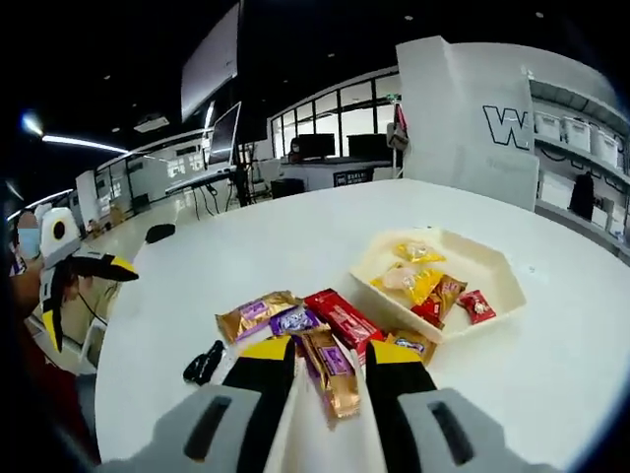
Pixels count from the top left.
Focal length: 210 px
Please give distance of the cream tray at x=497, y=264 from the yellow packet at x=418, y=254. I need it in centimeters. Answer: Estimated: 12.2 centimeters.
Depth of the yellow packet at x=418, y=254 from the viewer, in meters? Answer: Maybe 0.240 meters.
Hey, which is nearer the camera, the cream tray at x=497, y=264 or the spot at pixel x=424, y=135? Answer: It's the cream tray at x=497, y=264.
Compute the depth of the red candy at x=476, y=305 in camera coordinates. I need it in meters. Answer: Depth: 0.159 meters.
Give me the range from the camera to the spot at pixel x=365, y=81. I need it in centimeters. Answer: Estimated at 278.9 centimeters.
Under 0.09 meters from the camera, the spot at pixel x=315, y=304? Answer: No
